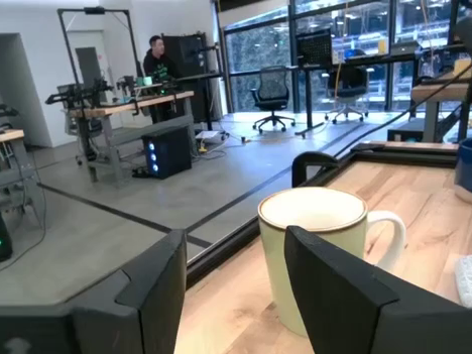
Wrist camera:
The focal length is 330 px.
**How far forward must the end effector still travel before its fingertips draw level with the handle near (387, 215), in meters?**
0.177 meters

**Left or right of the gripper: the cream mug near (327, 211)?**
right

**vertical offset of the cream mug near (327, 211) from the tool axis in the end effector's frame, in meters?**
down: 0.062 meters

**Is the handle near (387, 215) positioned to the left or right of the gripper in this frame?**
right

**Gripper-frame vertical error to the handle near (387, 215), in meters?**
down: 0.074 meters

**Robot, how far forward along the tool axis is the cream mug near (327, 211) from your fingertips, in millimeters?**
161 millimeters

